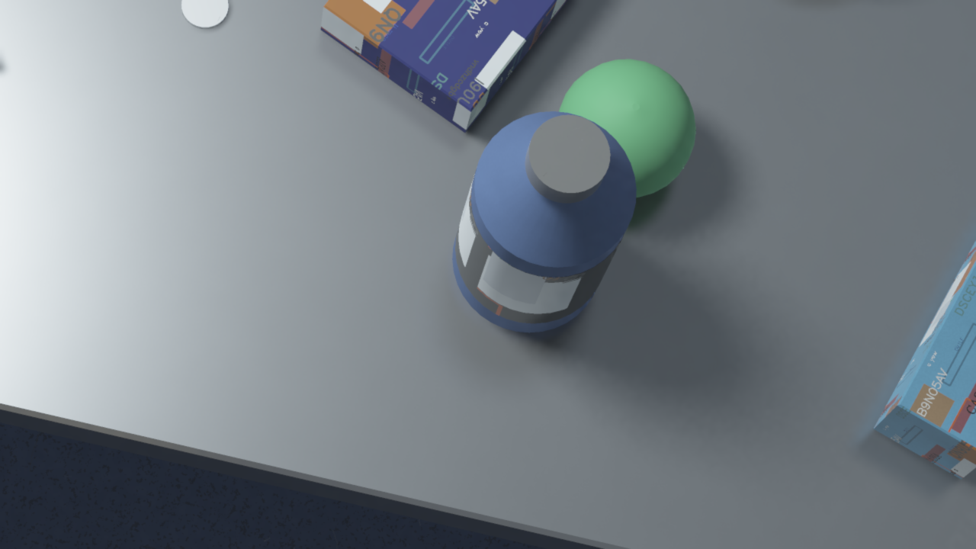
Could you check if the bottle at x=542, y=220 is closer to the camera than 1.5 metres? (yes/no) Yes.
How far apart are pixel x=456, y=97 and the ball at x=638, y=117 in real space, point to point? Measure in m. 0.08 metres.
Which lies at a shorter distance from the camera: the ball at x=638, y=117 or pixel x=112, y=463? The ball at x=638, y=117.
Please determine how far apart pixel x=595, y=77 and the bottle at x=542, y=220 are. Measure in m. 0.11 metres.
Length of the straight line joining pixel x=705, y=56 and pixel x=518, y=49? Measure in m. 0.09 metres.
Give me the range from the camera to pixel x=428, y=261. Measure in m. 1.22 metres.
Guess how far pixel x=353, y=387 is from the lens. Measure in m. 1.20 metres.
